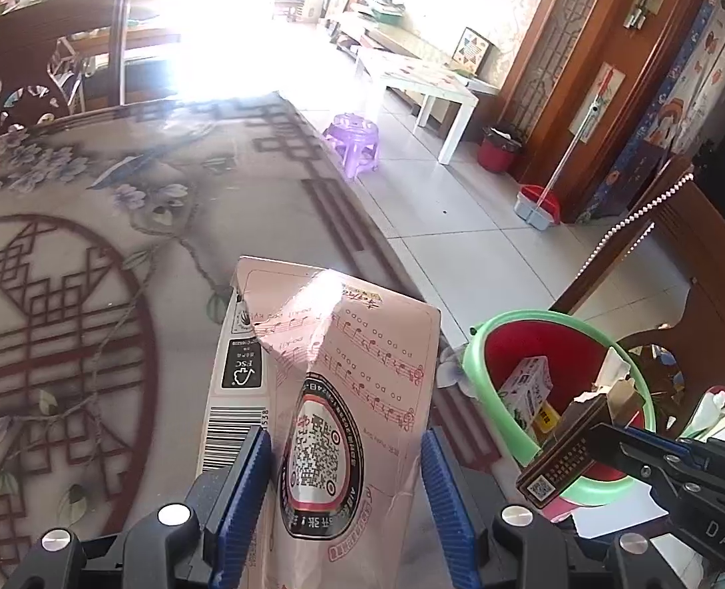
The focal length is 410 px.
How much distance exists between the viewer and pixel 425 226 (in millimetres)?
1758

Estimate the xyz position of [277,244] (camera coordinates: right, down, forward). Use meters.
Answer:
(-0.080, -0.048, 0.381)

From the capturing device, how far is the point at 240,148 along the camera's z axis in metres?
0.478

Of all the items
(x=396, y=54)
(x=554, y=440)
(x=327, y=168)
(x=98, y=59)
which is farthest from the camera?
(x=396, y=54)

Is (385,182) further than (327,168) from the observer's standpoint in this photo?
Yes

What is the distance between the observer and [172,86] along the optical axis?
5.433 ft

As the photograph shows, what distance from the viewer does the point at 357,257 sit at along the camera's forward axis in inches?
15.50

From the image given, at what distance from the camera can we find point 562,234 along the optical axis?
6.833 feet

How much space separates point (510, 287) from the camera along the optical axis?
1.646 m

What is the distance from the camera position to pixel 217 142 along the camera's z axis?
0.480m

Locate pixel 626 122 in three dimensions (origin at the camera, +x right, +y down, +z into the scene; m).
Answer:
(1.386, -0.940, 1.695)

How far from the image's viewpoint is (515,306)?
1.583 metres

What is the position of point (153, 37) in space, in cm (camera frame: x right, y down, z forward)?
(-92.6, -121.1, 142.8)

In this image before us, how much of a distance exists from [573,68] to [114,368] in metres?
2.402

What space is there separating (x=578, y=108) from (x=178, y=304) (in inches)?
92.02

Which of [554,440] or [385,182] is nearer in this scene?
[554,440]

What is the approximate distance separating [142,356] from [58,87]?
2.087 ft

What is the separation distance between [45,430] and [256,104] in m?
0.533

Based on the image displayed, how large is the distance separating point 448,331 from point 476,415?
1105 millimetres

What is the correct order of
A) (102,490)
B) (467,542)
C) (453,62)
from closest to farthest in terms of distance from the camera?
(467,542), (102,490), (453,62)

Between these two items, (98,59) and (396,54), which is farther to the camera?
(396,54)

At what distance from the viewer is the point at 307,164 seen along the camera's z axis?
0.483 meters

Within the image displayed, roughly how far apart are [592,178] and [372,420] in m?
2.350
